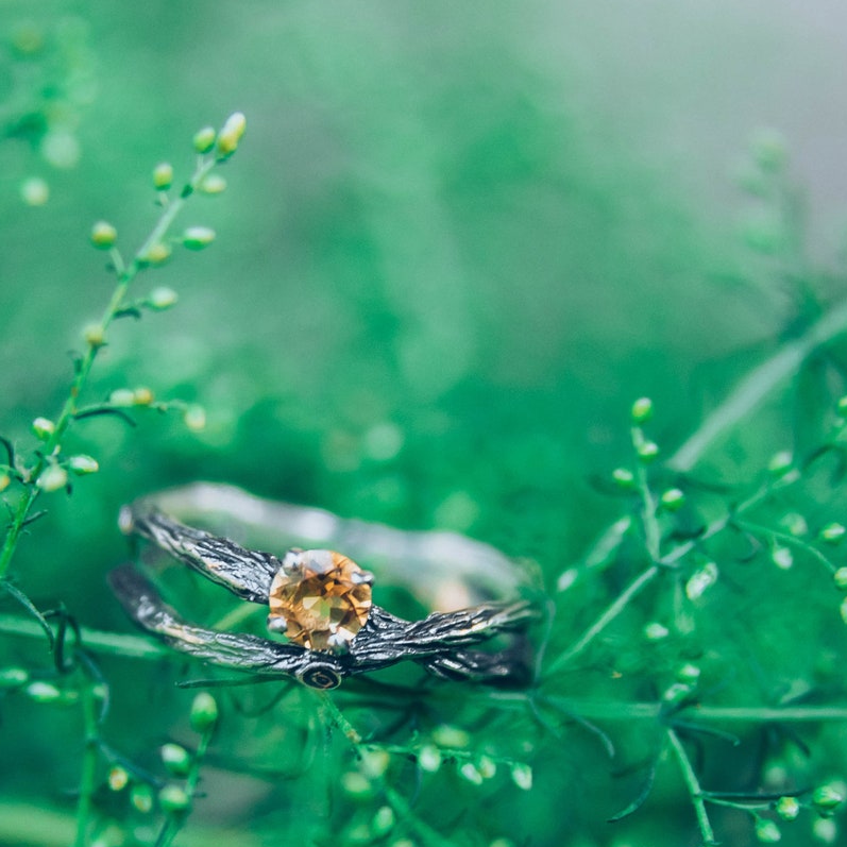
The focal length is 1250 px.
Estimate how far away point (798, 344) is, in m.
0.074
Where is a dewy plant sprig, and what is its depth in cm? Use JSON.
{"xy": [98, 333], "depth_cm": 5.3}
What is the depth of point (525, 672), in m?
0.063
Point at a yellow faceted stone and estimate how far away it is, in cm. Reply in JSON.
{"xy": [319, 599], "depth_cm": 6.2}
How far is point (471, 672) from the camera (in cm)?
6.3
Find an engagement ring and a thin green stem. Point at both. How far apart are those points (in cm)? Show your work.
Engagement ring: pixel (328, 592), depth ≈ 6.2 cm
Thin green stem: pixel (81, 379), depth ≈ 5.5 cm
Gap across the image ≈ 1.4 cm
Depth gap = 6.2 − 5.5 = 0.7 cm
Straight-line distance = √(gap across the image² + depth gap²) = √(1.4² + 0.7²) = 1.6 cm
